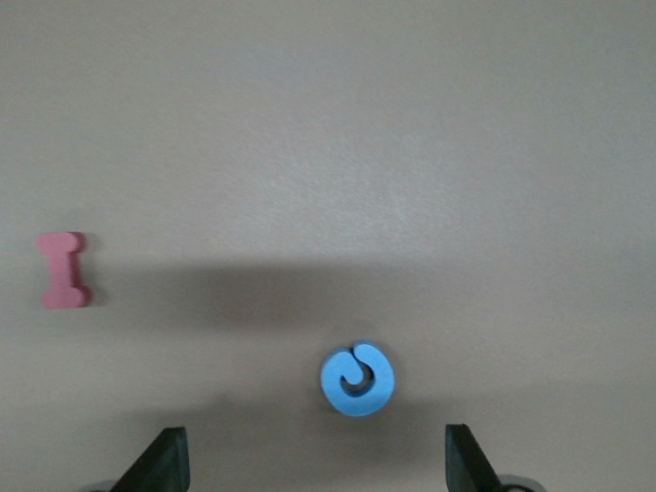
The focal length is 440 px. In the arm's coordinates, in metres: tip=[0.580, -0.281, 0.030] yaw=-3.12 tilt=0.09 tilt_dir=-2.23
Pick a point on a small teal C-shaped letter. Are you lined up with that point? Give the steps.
Small teal C-shaped letter: at (357, 373)
Going straight down, the gripper lands at: (317, 402)
Error right in the picture: about 0.018 m
Error up in the picture: about 0.015 m
Picture right, in the arm's axes = (cos(yaw), sin(yaw)) = (cos(-3.12), sin(-3.12)) = (-1.000, -0.022)
Picture up, in the arm's axes = (-sin(yaw), cos(yaw)) = (0.022, -1.000)
Move = error right * picture right + error up * picture up = 0.018 * (-1.000, -0.022) + 0.015 * (0.022, -1.000) = (-0.018, -0.015) m
Target = tip + move = (0.580, -0.281) + (-0.018, -0.015) = (0.562, -0.296) m
Length of the move = sqrt((-0.018)^2 + (-0.015)^2) = 0.023 m
Lined up (within 0.02 m)? 0.023 >= 0.02, so no
